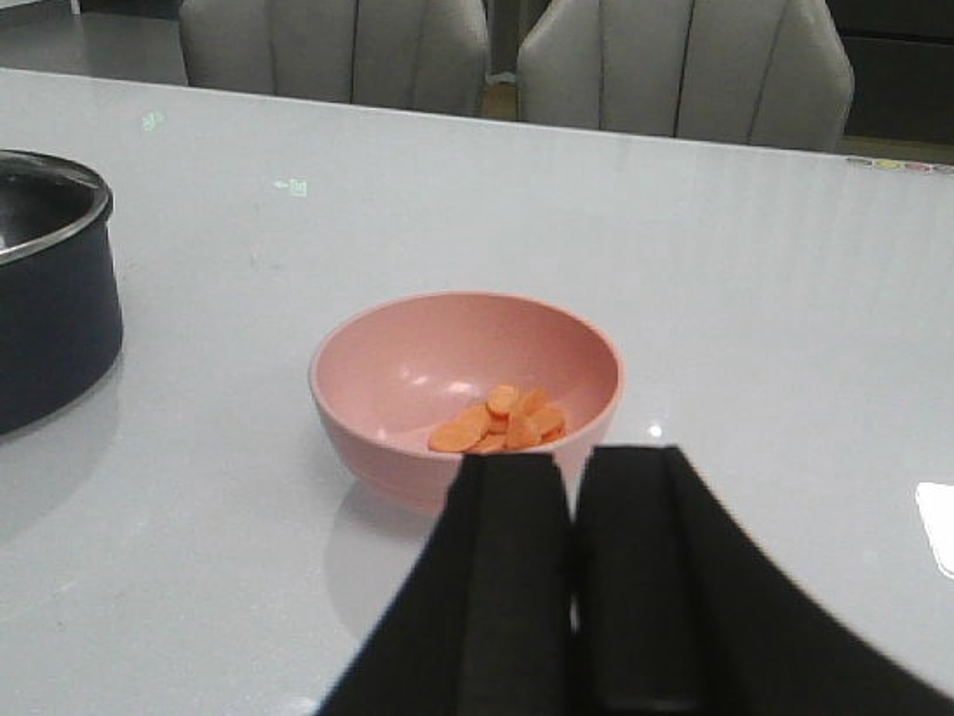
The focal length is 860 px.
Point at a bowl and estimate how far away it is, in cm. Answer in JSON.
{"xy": [396, 370], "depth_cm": 41.2}
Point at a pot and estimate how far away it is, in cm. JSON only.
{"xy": [60, 303], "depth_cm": 39.1}
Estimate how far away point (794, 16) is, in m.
1.191
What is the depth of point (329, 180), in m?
0.720
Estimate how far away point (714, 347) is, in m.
0.511
